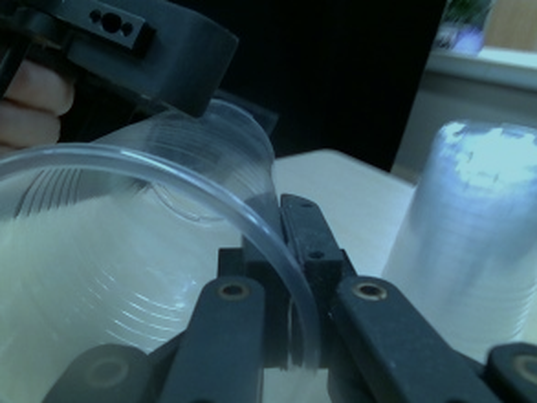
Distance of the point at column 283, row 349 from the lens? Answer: Approx. 8.3 centimeters.
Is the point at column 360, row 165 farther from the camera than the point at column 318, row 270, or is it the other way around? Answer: The point at column 360, row 165.
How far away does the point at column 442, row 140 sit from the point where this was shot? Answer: Approx. 17.5 centimeters.
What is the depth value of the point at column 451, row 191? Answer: Approx. 16.2 centimeters.
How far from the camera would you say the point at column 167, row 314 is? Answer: Approx. 17.1 centimeters.
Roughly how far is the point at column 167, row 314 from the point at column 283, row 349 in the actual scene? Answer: Approx. 10.1 centimeters.
